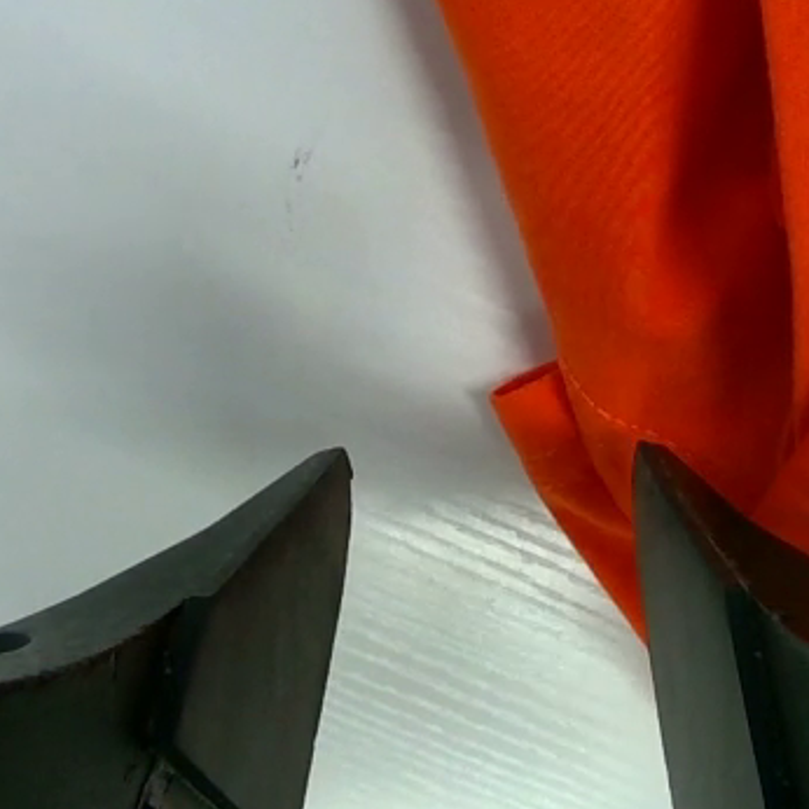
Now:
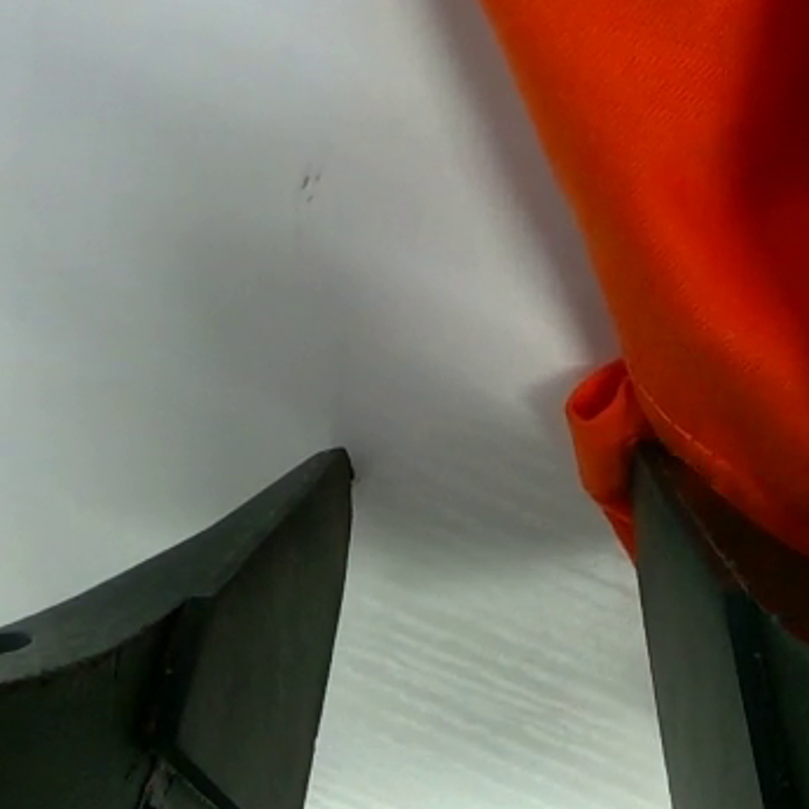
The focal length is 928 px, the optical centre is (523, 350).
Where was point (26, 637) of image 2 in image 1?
on the gripper
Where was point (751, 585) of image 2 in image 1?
on the gripper
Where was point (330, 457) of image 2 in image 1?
on the gripper
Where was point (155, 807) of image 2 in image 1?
on the gripper
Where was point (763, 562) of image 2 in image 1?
on the gripper
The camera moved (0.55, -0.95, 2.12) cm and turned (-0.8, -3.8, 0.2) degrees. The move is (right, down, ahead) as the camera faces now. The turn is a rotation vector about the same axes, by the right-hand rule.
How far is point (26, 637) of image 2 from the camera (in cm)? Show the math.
Same point in image 1: it moves with the camera, so can't triangulate
Depth by eye ~ 7.8 cm
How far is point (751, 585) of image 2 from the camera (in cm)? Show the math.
Same point in image 1: it moves with the camera, so can't triangulate
Depth by eye ~ 9.0 cm
